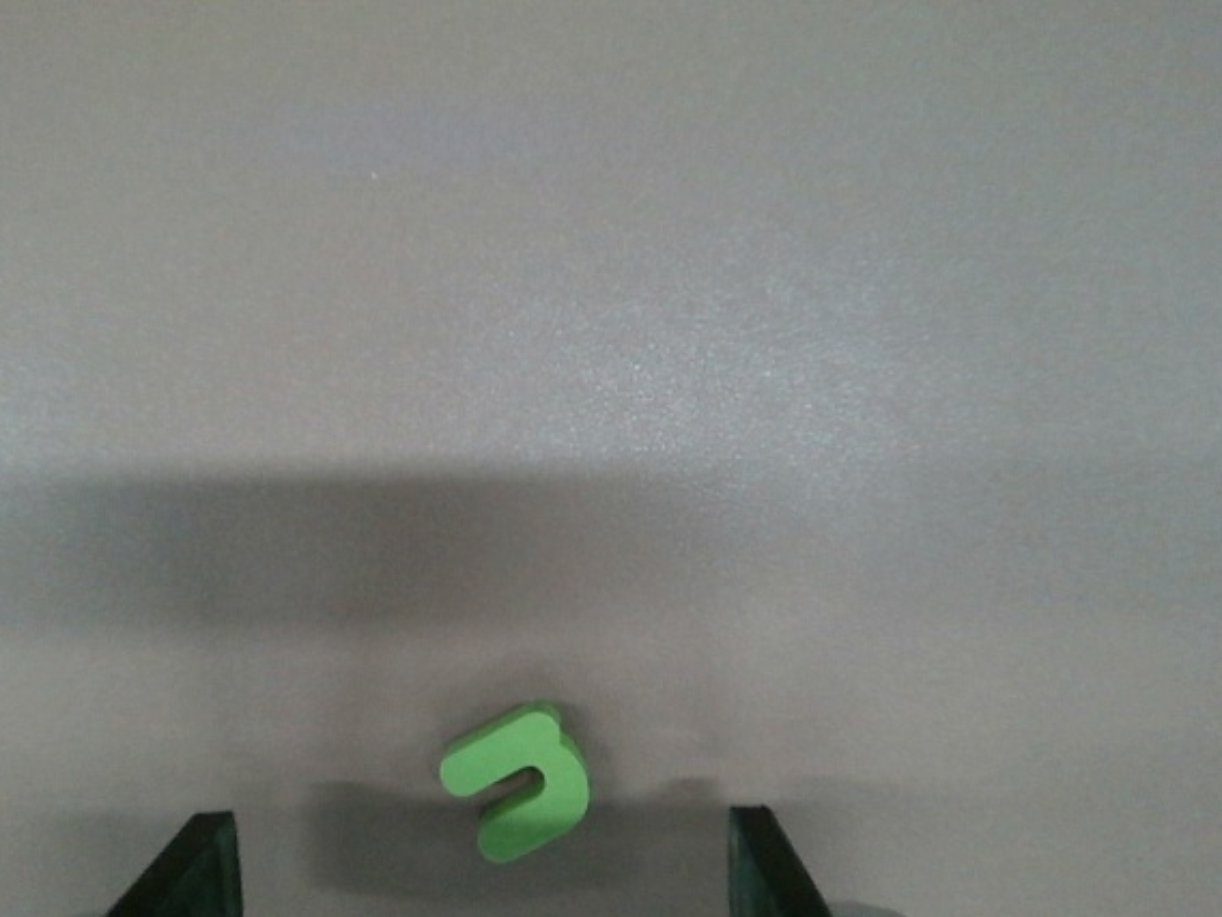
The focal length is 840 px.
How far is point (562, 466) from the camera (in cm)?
15.3
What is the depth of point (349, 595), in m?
0.156
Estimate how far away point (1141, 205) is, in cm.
14.9
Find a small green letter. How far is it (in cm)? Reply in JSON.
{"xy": [523, 741], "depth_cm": 15.1}
